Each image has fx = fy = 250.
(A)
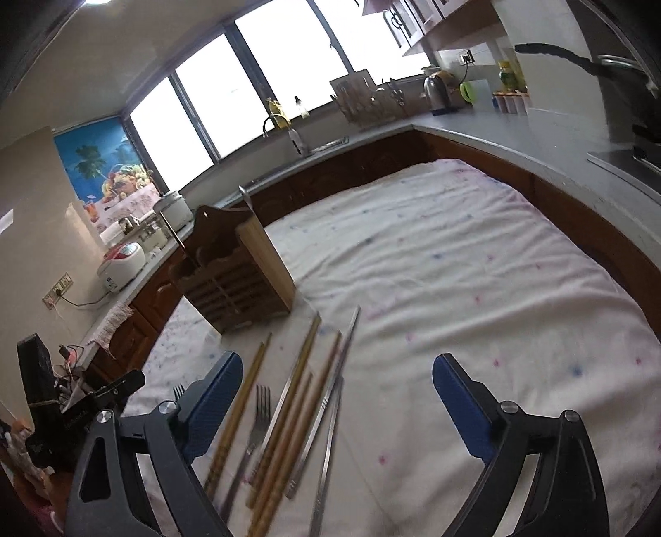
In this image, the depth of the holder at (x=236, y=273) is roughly thirty-two centimetres.
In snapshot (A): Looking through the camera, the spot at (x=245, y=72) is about one hundred forty centimetres away.
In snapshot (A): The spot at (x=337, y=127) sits one hundred fifty-eight centimetres from the camera.
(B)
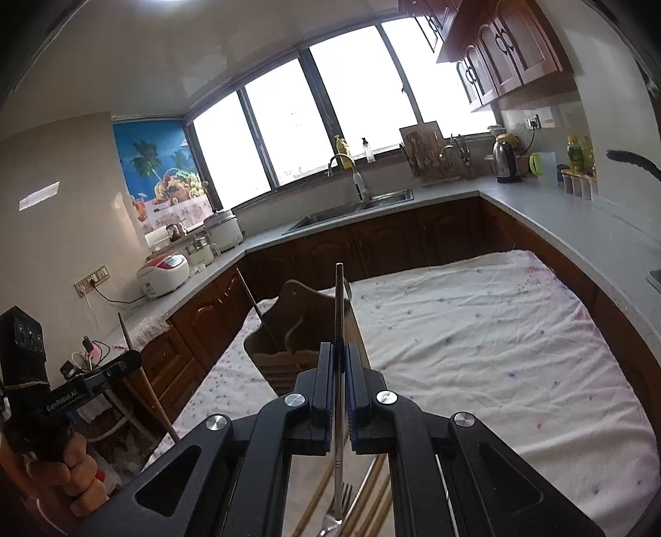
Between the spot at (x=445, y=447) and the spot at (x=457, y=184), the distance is one hundred fifty-seven centimetres.
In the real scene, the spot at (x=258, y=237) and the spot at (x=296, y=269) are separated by fifty centimetres, point to point.
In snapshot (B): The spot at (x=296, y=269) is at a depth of one hundred fifty-six centimetres.
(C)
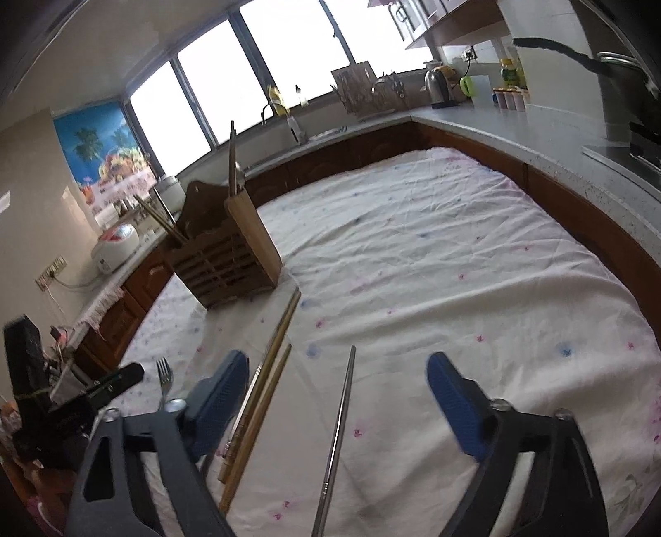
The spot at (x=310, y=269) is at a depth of thirty-five centimetres.
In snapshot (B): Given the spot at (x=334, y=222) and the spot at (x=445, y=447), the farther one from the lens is the spot at (x=334, y=222).
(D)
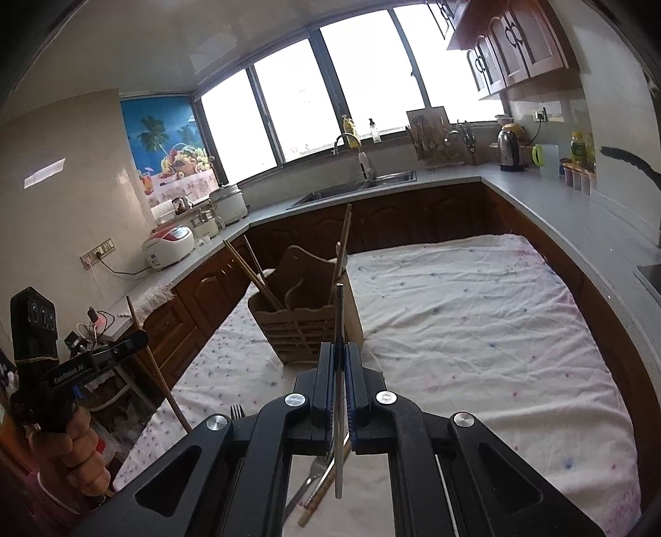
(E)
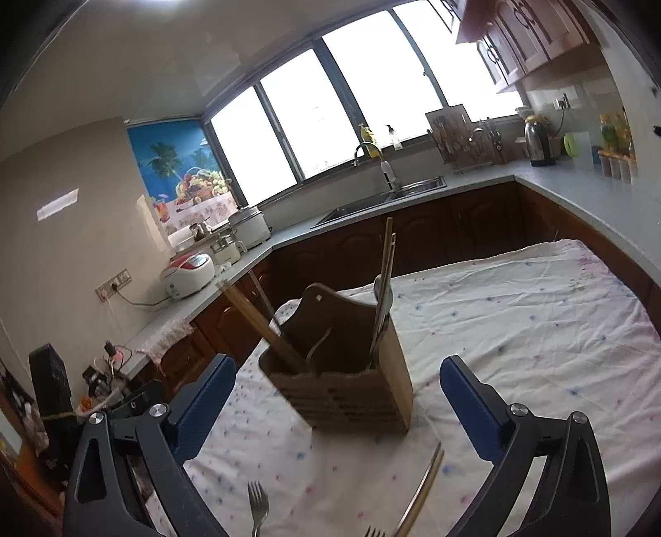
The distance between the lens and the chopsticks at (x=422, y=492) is eighteen centimetres.
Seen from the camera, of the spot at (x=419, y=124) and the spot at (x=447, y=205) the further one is the spot at (x=419, y=124).
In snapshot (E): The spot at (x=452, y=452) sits twenty-one centimetres from the camera.
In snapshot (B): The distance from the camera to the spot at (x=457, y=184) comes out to one hundred thirty-one centimetres.
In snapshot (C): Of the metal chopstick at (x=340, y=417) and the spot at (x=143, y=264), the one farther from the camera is the spot at (x=143, y=264).
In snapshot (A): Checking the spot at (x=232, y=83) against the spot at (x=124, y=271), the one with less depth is the spot at (x=124, y=271).
